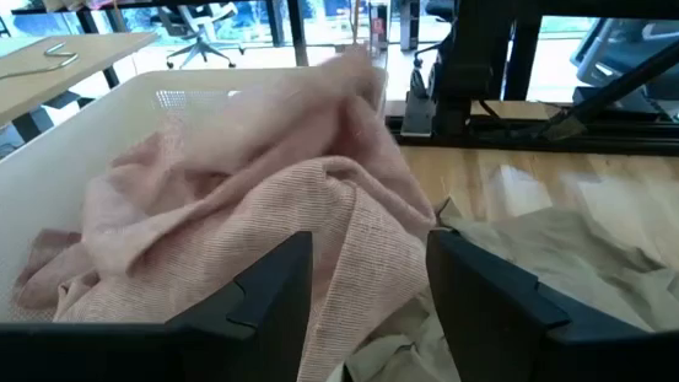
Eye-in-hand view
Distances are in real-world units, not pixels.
Please determine how far apart the spot at pixel (134, 124) and the spot at pixel (141, 103) are. Reply in plain English. -> Close to 0.027 m.
Is the spot at pixel (494, 267) or the spot at pixel (141, 103) the nearer one? Reply in plain English. -> Going with the spot at pixel (494, 267).
Quick one: depth of the spot at pixel (10, 237)? Reply in plain English. -> That's 0.309 m.
The spot at pixel (474, 37) — depth? Reply in plain English. -> About 0.560 m.
What depth would a depth sensor at the camera report for the spot at pixel (516, 57)? Reply in plain English. -> I'd say 1.087 m.
Distance of the spot at pixel (630, 122) from the lens? Reply in plain English. -> It's 0.708 m away.
So how far away from us is the spot at pixel (134, 124) in this picture? Reply in plain English. -> Close to 0.435 m.
